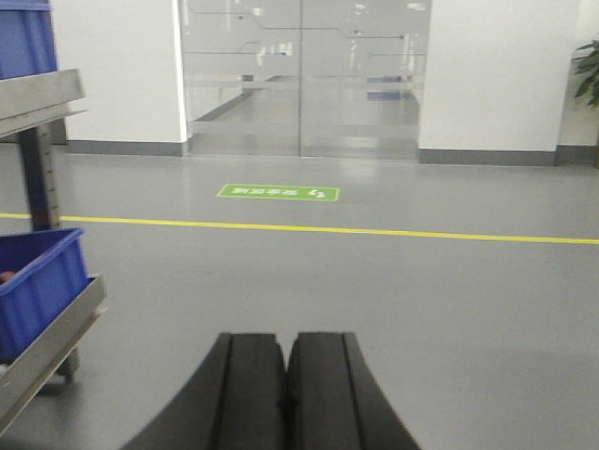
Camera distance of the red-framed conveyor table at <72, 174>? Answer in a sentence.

I don't see any red-framed conveyor table in this image.

Where in the image can you see a metal rack?

<18, 362>

How far back from the lens is pixel <118, 375>? Answer in a sentence.

The distance between the lens and pixel <118, 375> is 162 centimeters.

Point to a blue bin, then give the depth in cm.

<9, 292>, 112 centimeters

